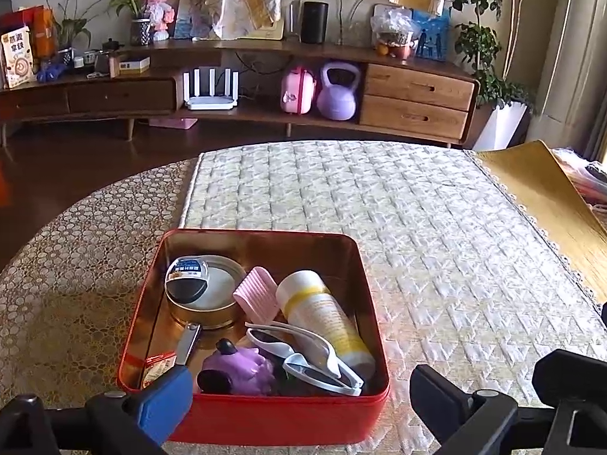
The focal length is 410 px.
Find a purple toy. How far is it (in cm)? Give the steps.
Pixel: (238, 371)
Opposite edges: (203, 363), (273, 372)
Size in pixels = √((273 - 203)² + (372 - 363)²) = 71 px
True size ≈ 4.8 cm
Depth = focal length × true size / size in pixels = 410 × 4.8 / 71 = 27.7 cm
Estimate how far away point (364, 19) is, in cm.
172.9
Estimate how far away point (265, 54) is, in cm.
186.2
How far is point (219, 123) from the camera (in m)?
2.040
